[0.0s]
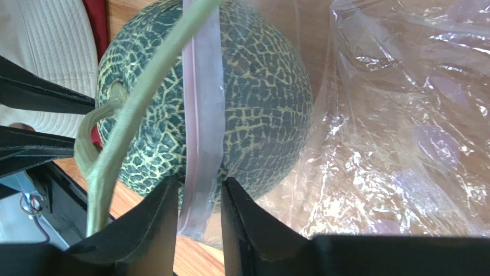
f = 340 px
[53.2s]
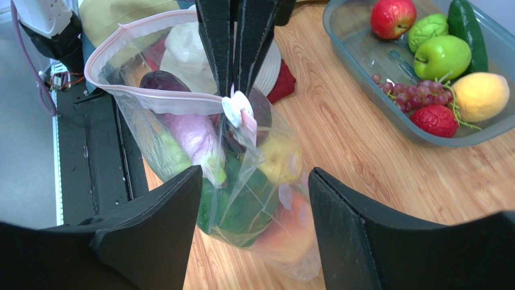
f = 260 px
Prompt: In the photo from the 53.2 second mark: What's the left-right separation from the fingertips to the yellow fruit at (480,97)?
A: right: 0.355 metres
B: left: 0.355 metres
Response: A

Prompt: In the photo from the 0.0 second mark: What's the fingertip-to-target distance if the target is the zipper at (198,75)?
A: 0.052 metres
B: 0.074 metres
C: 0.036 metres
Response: A

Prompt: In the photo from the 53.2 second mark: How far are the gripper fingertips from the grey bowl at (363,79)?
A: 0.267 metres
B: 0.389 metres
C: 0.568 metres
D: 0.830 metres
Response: B

